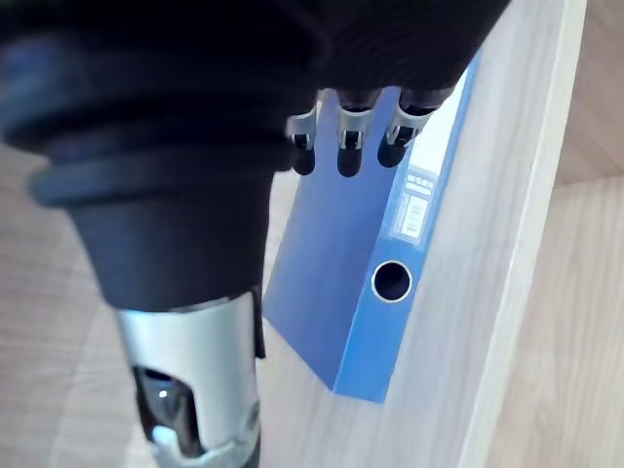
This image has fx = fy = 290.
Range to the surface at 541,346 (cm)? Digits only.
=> 44.6
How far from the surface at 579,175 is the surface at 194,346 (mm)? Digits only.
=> 593
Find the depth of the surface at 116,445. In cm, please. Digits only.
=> 36.6
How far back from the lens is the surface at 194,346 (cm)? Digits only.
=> 6.1
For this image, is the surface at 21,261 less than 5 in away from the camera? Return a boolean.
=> False
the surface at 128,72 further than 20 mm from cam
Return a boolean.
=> True
